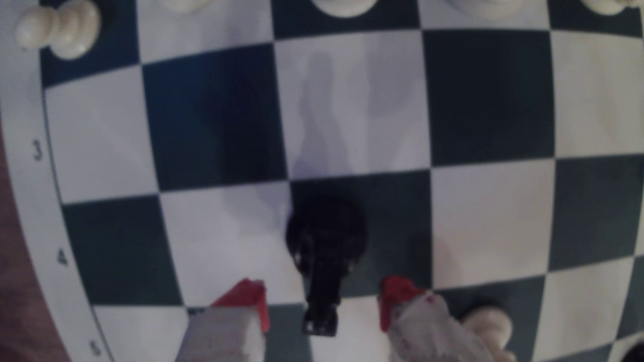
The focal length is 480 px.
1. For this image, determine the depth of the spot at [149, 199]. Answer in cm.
12.9 centimeters.
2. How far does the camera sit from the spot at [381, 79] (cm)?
11.8 centimeters.
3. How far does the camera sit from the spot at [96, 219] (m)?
0.131 meters.
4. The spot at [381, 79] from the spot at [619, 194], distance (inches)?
3.3 inches.
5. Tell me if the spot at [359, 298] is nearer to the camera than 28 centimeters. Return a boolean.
True
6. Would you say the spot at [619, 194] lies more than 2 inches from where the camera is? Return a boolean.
True
